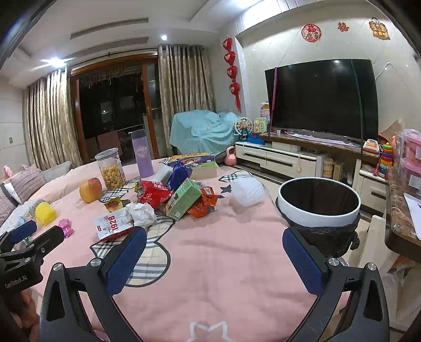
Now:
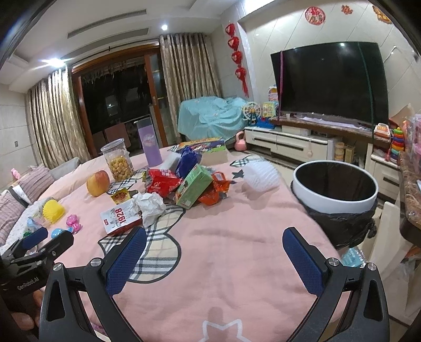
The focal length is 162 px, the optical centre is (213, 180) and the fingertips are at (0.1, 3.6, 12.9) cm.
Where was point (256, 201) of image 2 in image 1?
[242, 215]
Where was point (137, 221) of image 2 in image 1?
[129, 229]
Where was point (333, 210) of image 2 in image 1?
[315, 223]
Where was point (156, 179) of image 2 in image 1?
[148, 191]
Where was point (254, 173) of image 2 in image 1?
[241, 189]
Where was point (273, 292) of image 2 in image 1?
[257, 297]
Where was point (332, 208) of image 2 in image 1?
[314, 222]
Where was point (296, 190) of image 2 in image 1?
[281, 205]
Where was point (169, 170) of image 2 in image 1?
[160, 182]
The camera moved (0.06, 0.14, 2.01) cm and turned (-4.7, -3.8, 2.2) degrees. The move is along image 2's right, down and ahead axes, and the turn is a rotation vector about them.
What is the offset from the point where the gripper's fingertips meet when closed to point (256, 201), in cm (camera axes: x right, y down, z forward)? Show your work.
In image 1: (242, 215)
Lens distortion: small
Without the rotation = (242, 215) rotated by (4.7, 3.8, -2.2) degrees = (254, 200)
Disparity in x = 254 - 256 = -2 px, too small to triangulate
Depth by eye ≈ 30.5 cm
Right of the camera ≈ 8.2 cm
Down from the camera ≈ 4.1 cm
Offset = (right, down, depth) - fingertips = (8.2, 4.1, 30.5) - (0.1, 3.6, 12.9) = (8.1, 0.5, 17.6) cm
Would closing now pinch that exact spot? no
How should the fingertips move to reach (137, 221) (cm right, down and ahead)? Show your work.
In image 1: (129, 229)
Lens distortion: too large to triangulate
Depth by eye ≈ 28.5 cm
Right of the camera ≈ -14.9 cm
Down from the camera ≈ 8.0 cm
Offset = (right, down, depth) - fingertips = (-14.9, 8.0, 28.5) - (0.1, 3.6, 12.9) = (-15.0, 4.4, 15.6) cm
Would closing now pinch that exact spot? no
